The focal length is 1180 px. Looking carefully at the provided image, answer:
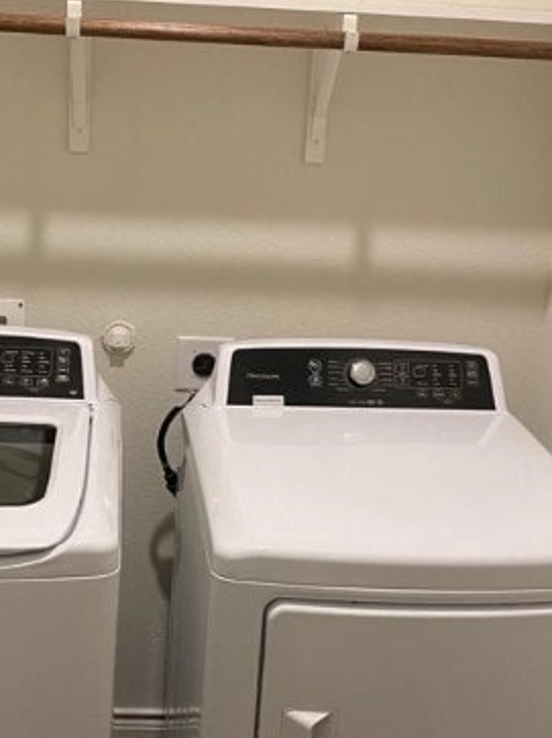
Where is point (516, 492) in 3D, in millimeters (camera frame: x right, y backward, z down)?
(357, -1786, 185)

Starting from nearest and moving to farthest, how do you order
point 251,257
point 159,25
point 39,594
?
point 39,594
point 159,25
point 251,257

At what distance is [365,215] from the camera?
2.27 meters

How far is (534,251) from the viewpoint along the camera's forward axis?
7.64 ft

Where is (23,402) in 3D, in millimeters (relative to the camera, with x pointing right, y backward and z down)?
(-423, -1944, 56)

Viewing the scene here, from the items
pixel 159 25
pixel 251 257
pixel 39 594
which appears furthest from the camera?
pixel 251 257

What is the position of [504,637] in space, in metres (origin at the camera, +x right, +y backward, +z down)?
(0.31, -1.62, 0.36)

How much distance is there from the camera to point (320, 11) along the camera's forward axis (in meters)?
1.94

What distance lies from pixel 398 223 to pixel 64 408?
76 cm

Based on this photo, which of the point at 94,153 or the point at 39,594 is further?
the point at 94,153

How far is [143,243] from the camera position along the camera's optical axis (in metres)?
2.22

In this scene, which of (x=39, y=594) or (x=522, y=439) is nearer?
(x=39, y=594)

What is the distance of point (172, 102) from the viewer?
2173 mm

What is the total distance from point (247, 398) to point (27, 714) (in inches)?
27.7

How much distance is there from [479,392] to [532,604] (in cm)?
58

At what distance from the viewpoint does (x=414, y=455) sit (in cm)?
190

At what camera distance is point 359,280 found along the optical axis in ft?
7.55

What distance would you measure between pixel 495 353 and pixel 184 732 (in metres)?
0.96

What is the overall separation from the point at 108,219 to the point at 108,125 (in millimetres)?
172

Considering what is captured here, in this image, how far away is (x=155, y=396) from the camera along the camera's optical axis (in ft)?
7.53

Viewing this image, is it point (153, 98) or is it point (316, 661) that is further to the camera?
point (153, 98)

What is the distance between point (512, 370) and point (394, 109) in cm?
56

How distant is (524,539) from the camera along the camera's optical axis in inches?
64.6
